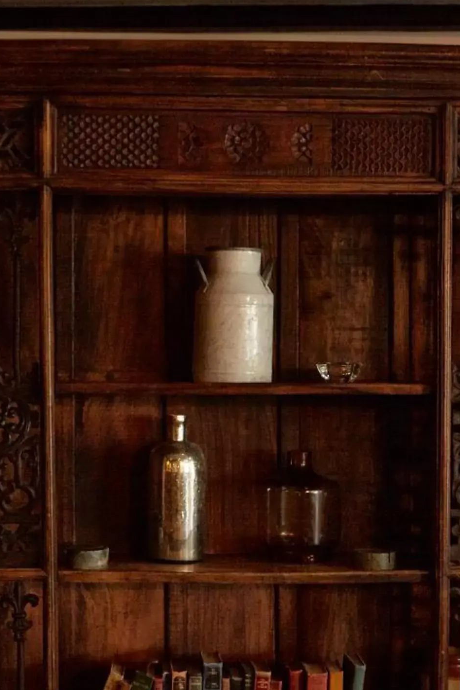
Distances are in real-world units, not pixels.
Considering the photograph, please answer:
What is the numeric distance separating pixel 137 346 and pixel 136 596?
66cm

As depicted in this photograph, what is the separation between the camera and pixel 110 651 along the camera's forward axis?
113 inches

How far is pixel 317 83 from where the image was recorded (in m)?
2.65

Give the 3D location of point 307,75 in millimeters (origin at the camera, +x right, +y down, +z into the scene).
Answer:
(176, -616, 2634)

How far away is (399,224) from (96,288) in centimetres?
80

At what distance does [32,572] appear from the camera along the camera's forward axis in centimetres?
256

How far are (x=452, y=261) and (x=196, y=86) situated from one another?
757 millimetres

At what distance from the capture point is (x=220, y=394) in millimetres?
2745

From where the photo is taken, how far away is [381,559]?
2665 mm

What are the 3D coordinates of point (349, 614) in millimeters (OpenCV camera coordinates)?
(318, 717, 2919)

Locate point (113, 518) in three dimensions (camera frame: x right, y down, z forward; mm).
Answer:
(-305, 453, 2872)

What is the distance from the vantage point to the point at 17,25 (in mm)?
2920

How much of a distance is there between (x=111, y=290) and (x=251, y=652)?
3.37 feet

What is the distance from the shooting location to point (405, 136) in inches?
106

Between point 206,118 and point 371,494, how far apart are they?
1.06 metres

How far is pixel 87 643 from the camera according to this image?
2.87m

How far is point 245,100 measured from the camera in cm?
265

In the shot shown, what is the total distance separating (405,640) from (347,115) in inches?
53.2
